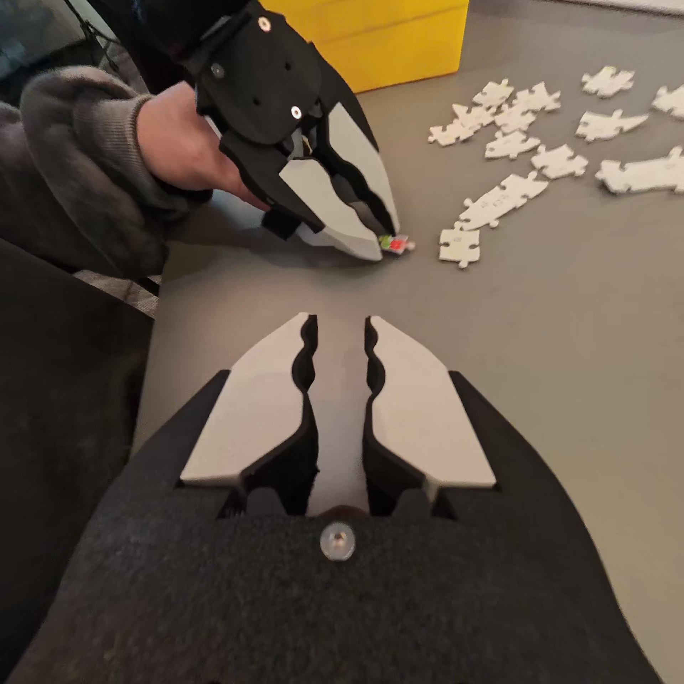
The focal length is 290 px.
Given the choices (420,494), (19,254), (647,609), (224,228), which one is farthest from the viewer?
(224,228)

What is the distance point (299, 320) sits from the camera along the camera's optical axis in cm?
11.9

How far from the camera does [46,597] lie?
15.0cm

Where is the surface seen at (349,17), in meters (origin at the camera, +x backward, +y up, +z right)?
(-0.272, 0.308, 0.007)

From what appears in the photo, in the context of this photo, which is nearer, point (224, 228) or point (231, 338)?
point (231, 338)

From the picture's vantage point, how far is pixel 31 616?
0.471 feet

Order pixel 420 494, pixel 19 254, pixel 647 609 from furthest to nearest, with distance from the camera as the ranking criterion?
pixel 19 254 → pixel 647 609 → pixel 420 494

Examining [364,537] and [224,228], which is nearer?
[364,537]

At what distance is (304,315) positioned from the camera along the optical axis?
0.403ft

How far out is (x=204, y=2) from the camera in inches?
4.63

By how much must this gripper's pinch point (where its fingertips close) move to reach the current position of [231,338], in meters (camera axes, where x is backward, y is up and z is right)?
(-0.089, -0.007, -0.088)

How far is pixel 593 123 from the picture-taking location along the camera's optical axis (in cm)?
22.7

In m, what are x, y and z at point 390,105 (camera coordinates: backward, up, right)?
(-0.308, 0.254, 0.052)

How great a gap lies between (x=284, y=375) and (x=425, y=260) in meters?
0.167

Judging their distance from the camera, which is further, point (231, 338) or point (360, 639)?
point (231, 338)

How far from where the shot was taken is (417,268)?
0.708 ft

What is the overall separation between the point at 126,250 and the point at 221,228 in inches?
3.42

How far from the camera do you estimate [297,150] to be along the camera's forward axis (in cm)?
19.9

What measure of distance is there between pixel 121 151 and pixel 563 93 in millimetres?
366

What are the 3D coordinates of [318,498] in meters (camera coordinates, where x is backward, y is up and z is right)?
(-0.167, -0.091, -0.014)

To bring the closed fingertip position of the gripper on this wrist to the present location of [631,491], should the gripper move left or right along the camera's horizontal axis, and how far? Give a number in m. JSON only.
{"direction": "right", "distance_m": 0.137}

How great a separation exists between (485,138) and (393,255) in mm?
144

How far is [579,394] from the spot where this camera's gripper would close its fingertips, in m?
0.136

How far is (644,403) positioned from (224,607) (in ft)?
0.666

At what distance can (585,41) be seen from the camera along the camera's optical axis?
27.2 cm

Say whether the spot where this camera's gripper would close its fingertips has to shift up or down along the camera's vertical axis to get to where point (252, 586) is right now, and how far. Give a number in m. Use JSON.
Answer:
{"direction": "down", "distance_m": 0.048}

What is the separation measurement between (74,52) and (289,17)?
4091 millimetres
